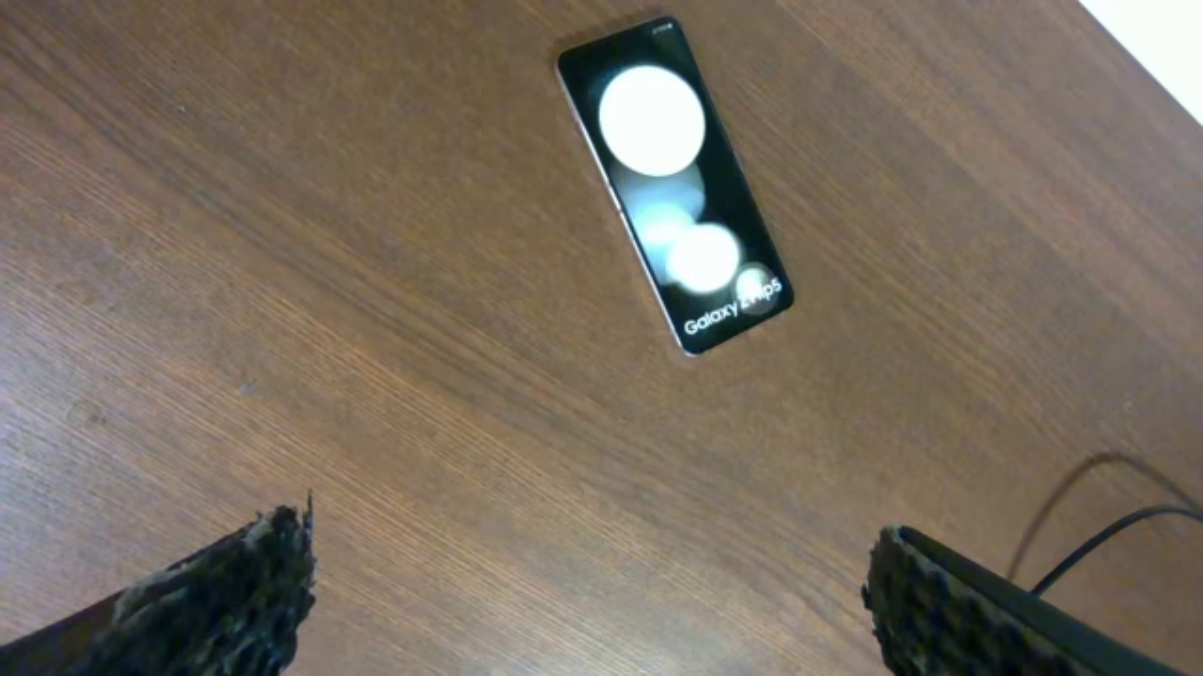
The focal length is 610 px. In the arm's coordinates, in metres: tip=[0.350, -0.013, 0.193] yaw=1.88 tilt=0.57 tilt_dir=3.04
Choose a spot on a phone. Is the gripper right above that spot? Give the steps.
Phone: pixel (649, 122)
Where the gripper would land: (494, 434)
Offset right in the picture ≈ 0.074 m
Offset up in the picture ≈ 0.157 m
Picture right, in the arm's axes = (cos(yaw), sin(yaw)) = (cos(1.88), sin(1.88)) = (-0.304, 0.953)
Picture up, in the arm's axes = (-sin(yaw), cos(yaw)) = (-0.953, -0.304)
Move = offset right × picture right + offset up × picture up = 0.074 × (-0.304, 0.953) + 0.157 × (-0.953, -0.304) = (-0.172, 0.023) m
New position = tip + move = (0.350, -0.013) + (-0.172, 0.023) = (0.178, 0.010) m
Length of the move = √((-0.172)² + 0.023²) = 0.174 m
Lined up (within 0.02 m)? 0.174 ≥ 0.02, so no
